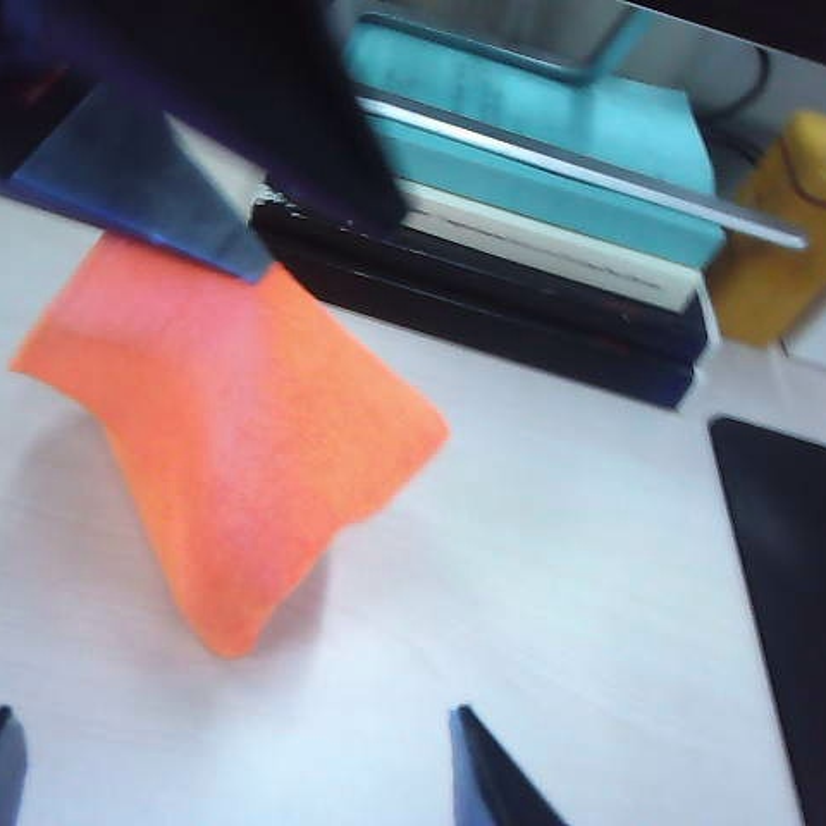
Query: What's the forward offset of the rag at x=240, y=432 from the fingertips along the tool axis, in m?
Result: Approximately 0.159 m.
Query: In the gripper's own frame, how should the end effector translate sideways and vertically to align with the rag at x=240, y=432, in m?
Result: Left by 0.018 m and down by 0.063 m.
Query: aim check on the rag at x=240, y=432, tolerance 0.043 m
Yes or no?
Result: No.
